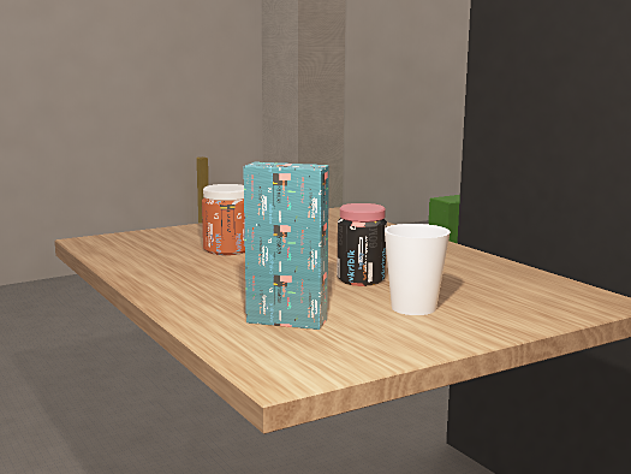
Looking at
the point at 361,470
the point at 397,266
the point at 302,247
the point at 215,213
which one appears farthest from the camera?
the point at 361,470

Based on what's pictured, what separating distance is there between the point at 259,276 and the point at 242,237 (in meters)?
0.334

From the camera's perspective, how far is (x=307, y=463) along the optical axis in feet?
6.175

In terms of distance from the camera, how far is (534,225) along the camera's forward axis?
166.1 centimetres

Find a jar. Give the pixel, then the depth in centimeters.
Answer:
(224, 219), 126.2 centimeters

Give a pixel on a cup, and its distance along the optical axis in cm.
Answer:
[415, 266], 98.1 cm

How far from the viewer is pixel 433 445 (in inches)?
77.68

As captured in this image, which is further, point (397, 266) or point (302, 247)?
point (397, 266)

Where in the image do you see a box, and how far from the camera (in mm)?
[286, 244], 934 mm

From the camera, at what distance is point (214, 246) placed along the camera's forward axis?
1.275 m

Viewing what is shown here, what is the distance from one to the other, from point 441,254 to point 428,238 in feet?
0.107

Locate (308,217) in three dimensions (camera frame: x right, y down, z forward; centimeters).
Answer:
(-0.8, -2.2, 92.0)

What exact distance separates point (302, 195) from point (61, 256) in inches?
23.51

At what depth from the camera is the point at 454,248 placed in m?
1.335

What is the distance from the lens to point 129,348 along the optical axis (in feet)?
8.522

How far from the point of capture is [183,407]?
217.5 centimetres

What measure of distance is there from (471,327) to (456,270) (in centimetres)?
25.5

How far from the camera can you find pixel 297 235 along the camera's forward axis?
3.046 feet

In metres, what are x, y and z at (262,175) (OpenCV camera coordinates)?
(-0.060, -0.070, 0.923)
